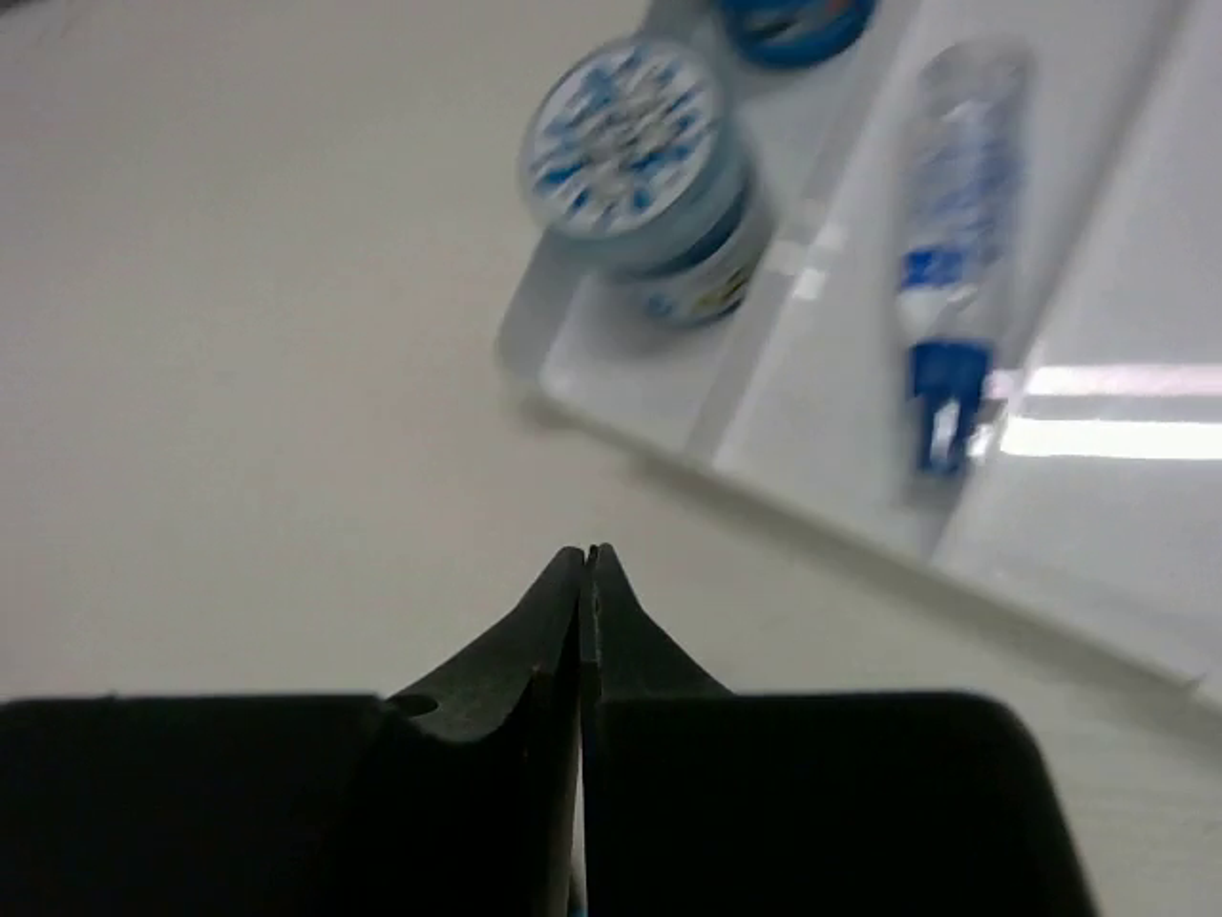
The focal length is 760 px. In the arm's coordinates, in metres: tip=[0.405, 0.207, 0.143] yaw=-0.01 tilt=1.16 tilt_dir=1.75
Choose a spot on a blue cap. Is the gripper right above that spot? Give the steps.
Blue cap: at (948, 371)
Spot straight below the gripper: (741, 598)
Offset right in the picture ~ 0.070 m
Offset up in the picture ~ 0.058 m
Picture right, in the arm's axes = (cos(yaw), sin(yaw)) = (cos(-0.01), sin(-0.01)) = (1.000, -0.010)
Picture up, in the arm's axes = (-sin(yaw), cos(yaw)) = (0.010, 1.000)
Move = offset right * picture right + offset up * picture up = 0.070 * (1.000, -0.010) + 0.058 * (0.010, 1.000) = (0.071, 0.057) m
New position = tip + move = (0.405, 0.207) + (0.071, 0.057) = (0.476, 0.264) m
Length of the move = sqrt(0.071**2 + 0.057**2) = 0.091 m
Lined up (within 0.02 m)? 0.091 >= 0.02, so no
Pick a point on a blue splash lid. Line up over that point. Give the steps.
Blue splash lid: at (621, 138)
Spot straight below the gripper: (741, 598)
Offset right in the picture ~ -0.005 m
Offset up in the picture ~ 0.123 m
Picture right, in the arm's axes = (cos(yaw), sin(yaw)) = (cos(-0.01), sin(-0.01)) = (1.000, -0.010)
Picture up, in the arm's axes = (-sin(yaw), cos(yaw)) = (0.010, 1.000)
Move = offset right * picture right + offset up * picture up = -0.005 * (1.000, -0.010) + 0.123 * (0.010, 1.000) = (-0.004, 0.123) m
New position = tip + move = (0.405, 0.207) + (-0.004, 0.123) = (0.401, 0.330) m
Length of the move = sqrt((-0.004)**2 + 0.123**2) = 0.123 m
Already lined up (within 0.02 m)? 0.123 >= 0.02, so no
